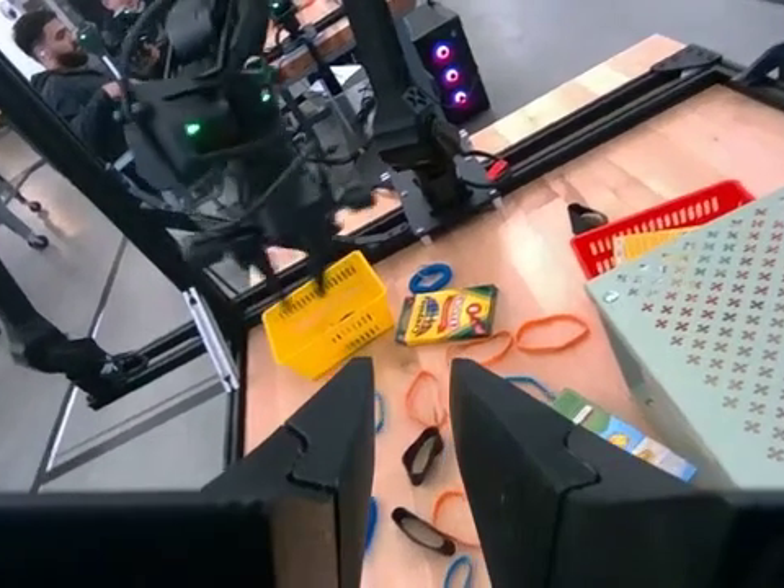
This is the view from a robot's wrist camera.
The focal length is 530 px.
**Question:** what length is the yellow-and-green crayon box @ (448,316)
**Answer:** A ruler laid along the yellow-and-green crayon box @ (448,316) would read about 4.6 inches.

